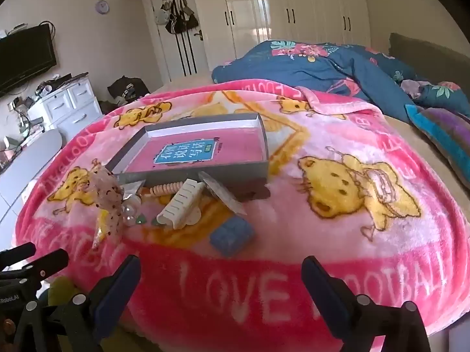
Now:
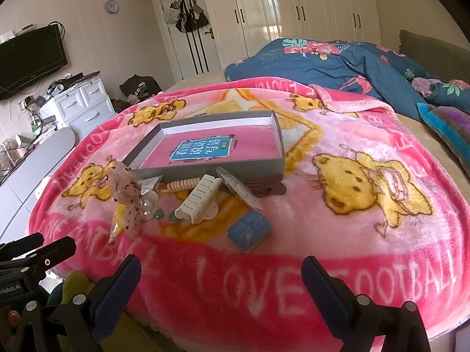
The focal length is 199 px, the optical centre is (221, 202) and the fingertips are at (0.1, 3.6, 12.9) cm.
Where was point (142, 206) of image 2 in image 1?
[125, 212]
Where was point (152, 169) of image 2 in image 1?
[136, 172]
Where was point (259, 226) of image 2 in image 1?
[241, 232]
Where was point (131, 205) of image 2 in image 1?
[113, 210]
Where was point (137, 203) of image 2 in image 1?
[119, 209]
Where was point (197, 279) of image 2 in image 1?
[180, 285]
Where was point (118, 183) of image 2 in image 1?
[100, 188]
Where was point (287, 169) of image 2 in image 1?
[271, 172]
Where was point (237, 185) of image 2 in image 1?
[219, 189]
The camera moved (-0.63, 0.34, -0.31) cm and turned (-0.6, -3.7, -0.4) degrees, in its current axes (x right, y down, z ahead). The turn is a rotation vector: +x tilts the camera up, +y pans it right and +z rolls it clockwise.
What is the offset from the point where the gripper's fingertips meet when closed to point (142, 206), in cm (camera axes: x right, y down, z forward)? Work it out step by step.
In image 1: (125, 212)
Lens distortion: small
Without the rotation = (125, 212) rotated by (0.6, 3.7, 0.4) degrees = (140, 209)
Shift in y = 209 − 206 = 3 px, too small to triangulate
Depth ≈ 26.4 cm
Right of the camera ≈ -11.1 cm
Down from the camera ≈ 0.6 cm
Offset = (right, down, depth) − fingertips = (-11.1, 0.6, 26.4) − (0.1, 3.6, 12.9) = (-11.2, -3.0, 13.5) cm
Would the fingertips close on that exact spot? no
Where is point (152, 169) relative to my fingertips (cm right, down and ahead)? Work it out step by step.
In image 1: (136, 172)
Lens distortion: small
Without the rotation = (136, 172) rotated by (0.6, 3.7, 0.4) degrees = (151, 170)
Shift in x = 151 − 152 = -1 px, too small to triangulate
Depth ≈ 31.8 cm
Right of the camera ≈ -11.5 cm
Down from the camera ≈ -5.7 cm
Offset = (right, down, depth) − fingertips = (-11.5, -5.7, 31.8) − (0.1, 3.6, 12.9) = (-11.6, -9.3, 18.9) cm
Would the fingertips close on that exact spot? no
